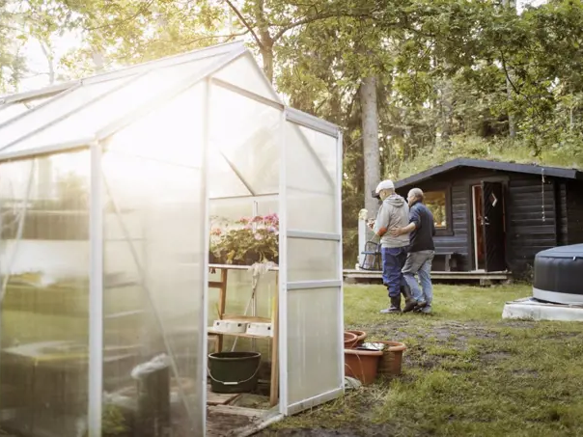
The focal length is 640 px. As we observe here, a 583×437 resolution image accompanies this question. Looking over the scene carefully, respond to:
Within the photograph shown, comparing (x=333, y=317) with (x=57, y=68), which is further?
(x=57, y=68)

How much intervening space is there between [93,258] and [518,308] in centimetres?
710

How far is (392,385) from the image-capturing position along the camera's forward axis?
5154 millimetres

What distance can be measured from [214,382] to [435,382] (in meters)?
1.79

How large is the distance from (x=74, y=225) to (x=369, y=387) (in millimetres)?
2972

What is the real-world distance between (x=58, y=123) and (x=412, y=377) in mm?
3528

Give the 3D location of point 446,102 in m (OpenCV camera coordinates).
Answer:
(5.81, -4.34, 23.88)

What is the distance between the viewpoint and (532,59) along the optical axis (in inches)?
311

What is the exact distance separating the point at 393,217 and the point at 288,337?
14.8ft

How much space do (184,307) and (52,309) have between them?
744mm

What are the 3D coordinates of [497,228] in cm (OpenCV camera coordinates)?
(455, 21, 1408)

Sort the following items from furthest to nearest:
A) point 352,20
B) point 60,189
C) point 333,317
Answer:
point 352,20
point 333,317
point 60,189

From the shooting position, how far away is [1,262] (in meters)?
3.47

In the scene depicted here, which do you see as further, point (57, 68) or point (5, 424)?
point (57, 68)

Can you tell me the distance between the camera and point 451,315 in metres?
8.91

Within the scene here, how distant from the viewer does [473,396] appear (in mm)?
4850

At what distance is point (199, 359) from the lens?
3734 millimetres

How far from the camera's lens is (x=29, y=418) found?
333cm

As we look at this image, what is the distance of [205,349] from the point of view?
377 centimetres

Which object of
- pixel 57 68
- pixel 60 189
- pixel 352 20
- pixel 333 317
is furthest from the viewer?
pixel 57 68

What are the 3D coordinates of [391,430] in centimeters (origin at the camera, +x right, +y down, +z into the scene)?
(65, 138, 415)

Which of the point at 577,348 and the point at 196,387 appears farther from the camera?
the point at 577,348

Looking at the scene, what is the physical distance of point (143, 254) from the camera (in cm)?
340
